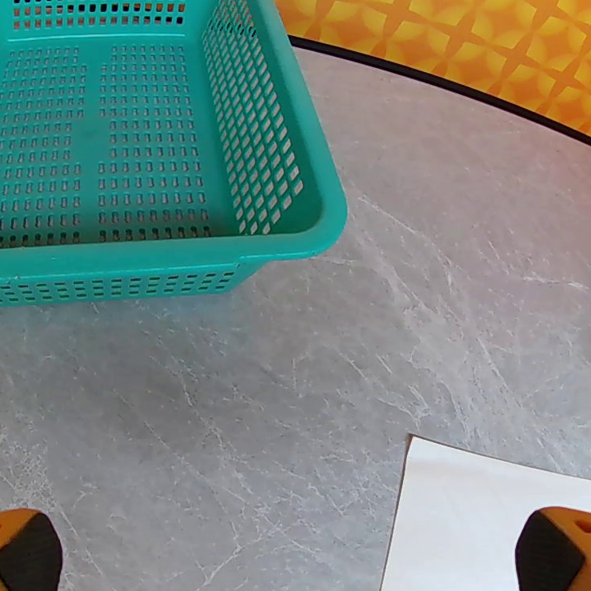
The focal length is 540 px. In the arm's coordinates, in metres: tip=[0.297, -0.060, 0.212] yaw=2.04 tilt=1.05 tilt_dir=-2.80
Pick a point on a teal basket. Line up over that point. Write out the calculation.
Teal basket: at (98, 122)
Spot straight below the gripper: (166, 553)
Offset right in the picture ≈ -0.077 m
Offset up in the picture ≈ 0.304 m
Picture right, in the arm's axes = (cos(yaw), sin(yaw)) = (cos(2.04), sin(2.04)) = (-0.452, 0.892)
Picture up, in the arm's axes = (-sin(yaw), cos(yaw)) = (-0.892, -0.452)
Move = offset right · picture right + offset up · picture up = -0.077 · (-0.452, 0.892) + 0.304 · (-0.892, -0.452) = (-0.236, -0.206) m
New position = tip + move = (0.297, -0.060) + (-0.236, -0.206) = (0.061, -0.266) m
Length of the move = √((-0.236)² + (-0.206)²) = 0.313 m
Lined up already (within 0.02 m)? 0.313 ≥ 0.02, so no
